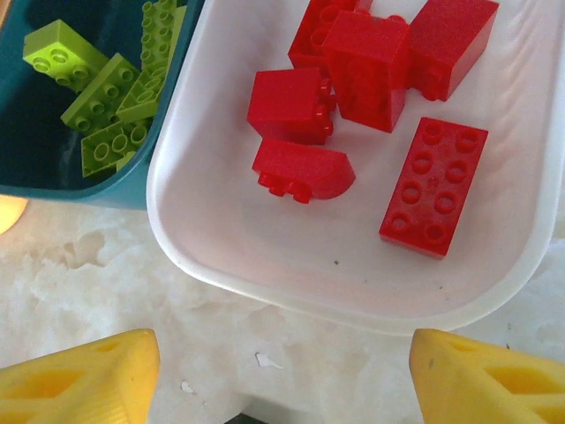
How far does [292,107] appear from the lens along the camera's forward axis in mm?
186

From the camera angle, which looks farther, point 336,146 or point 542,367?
point 336,146

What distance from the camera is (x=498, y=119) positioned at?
0.175 metres

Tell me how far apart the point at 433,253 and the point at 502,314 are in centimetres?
4.4

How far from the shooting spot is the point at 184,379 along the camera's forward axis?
204mm

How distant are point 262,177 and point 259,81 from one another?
2.22 inches

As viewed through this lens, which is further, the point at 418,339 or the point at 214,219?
the point at 214,219

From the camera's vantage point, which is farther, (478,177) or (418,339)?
(478,177)

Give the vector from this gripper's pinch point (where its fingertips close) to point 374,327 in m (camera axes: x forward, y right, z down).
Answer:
(0.024, 0.031, 0.002)

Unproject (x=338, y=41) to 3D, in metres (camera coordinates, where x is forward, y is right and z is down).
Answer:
(0.149, 0.024, -0.075)

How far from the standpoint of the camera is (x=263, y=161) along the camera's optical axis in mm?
184

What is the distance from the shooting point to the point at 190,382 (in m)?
0.203

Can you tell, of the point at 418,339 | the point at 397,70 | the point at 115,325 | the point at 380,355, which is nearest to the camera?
the point at 418,339

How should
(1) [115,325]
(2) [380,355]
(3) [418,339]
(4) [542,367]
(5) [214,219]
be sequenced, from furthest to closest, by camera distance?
1. (1) [115,325]
2. (5) [214,219]
3. (2) [380,355]
4. (3) [418,339]
5. (4) [542,367]

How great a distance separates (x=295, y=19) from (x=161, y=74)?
0.327 ft

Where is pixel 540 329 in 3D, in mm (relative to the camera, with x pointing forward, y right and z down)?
(154, 116, 51)

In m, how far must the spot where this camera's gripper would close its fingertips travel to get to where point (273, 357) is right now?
0.106

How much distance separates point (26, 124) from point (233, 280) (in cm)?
22.8

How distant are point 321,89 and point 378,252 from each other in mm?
93

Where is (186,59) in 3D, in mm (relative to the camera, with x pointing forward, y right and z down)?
(176, -49, -79)

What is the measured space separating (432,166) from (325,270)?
0.253ft

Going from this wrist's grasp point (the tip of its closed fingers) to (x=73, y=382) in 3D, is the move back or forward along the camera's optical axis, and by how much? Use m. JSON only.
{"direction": "back", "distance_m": 0.026}

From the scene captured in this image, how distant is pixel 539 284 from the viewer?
0.158 meters

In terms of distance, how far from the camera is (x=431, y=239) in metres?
0.156

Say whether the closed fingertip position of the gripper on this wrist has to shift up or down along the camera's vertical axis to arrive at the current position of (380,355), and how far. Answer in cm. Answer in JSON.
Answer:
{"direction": "down", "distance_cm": 3.5}

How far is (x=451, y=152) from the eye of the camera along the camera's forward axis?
0.165 metres

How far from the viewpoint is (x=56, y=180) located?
10.49 inches
